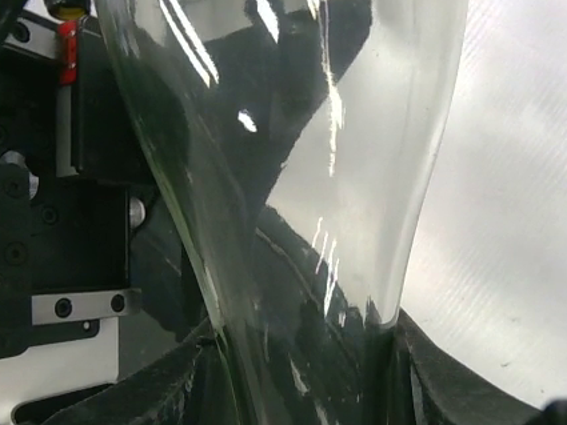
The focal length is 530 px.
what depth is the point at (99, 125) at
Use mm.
165 millimetres

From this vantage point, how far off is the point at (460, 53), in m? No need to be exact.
0.38 metres

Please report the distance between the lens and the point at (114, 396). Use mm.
84 millimetres

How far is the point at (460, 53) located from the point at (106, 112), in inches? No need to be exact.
12 inches

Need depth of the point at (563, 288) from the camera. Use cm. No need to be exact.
35 centimetres

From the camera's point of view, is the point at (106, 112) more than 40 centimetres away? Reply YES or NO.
NO

